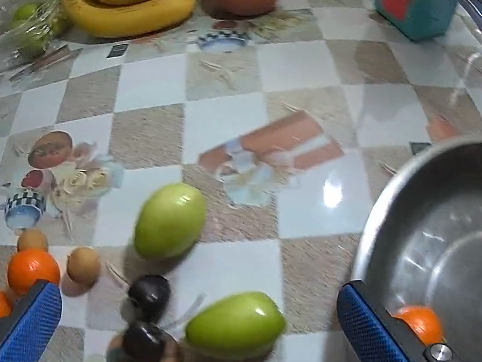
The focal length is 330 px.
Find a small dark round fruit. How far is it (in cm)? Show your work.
Location: (149, 292)
Endpoints: (128, 297), (169, 297)
Span in pixels = 169 - 128 = 41 px
Physical span ≈ 2.5 cm
Distance = focal length · physical span / span in pixels = 330 · 2.5 / 41 = 20.1 cm
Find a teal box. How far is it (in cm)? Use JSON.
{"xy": [416, 3], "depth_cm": 21.7}
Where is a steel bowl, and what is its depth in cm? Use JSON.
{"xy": [475, 232], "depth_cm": 16.9}
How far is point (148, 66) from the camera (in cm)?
30.3
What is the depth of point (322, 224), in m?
0.203
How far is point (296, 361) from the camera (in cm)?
17.0
